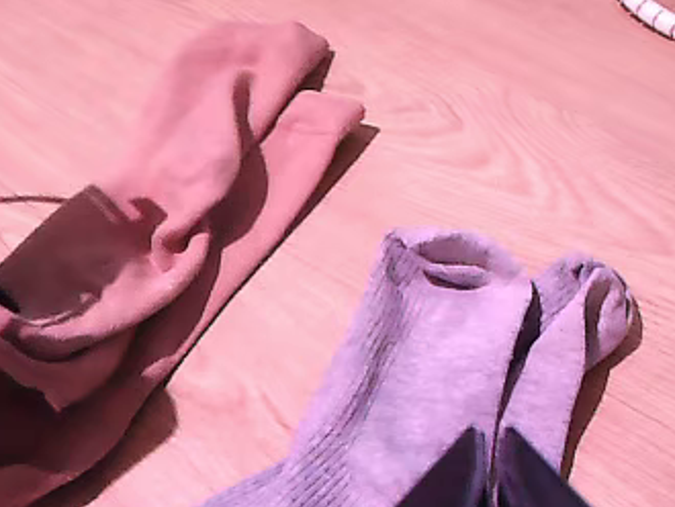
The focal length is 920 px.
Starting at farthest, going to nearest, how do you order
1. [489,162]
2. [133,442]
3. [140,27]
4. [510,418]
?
[140,27] > [489,162] > [133,442] > [510,418]

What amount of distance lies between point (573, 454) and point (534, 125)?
7.36 inches

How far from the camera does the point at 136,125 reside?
0.489m

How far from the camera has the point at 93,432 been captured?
0.363m

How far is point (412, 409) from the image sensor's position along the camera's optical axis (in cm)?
33.6

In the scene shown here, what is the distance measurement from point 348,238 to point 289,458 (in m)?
0.126

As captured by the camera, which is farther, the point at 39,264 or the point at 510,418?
the point at 39,264

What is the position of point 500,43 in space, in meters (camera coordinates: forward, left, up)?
(0.505, -0.089, 0.116)

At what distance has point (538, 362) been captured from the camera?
1.095 ft

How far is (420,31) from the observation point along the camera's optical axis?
0.524 m

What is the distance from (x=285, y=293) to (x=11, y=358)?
112mm

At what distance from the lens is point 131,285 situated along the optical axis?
0.396m

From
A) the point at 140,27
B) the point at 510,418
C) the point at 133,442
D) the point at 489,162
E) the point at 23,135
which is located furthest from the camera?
the point at 140,27

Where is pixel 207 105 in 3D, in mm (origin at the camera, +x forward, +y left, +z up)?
(491, 65, 76)

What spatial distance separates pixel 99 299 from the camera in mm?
382

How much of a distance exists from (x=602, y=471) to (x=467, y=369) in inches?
2.39

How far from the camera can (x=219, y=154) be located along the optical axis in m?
0.459

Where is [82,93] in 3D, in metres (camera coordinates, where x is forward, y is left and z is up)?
(0.532, 0.136, 0.087)

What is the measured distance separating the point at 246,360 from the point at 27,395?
0.267ft

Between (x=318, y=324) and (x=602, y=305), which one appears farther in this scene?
(x=318, y=324)

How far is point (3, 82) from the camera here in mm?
550

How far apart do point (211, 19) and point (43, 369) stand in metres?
0.279

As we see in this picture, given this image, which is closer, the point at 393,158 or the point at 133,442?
the point at 133,442
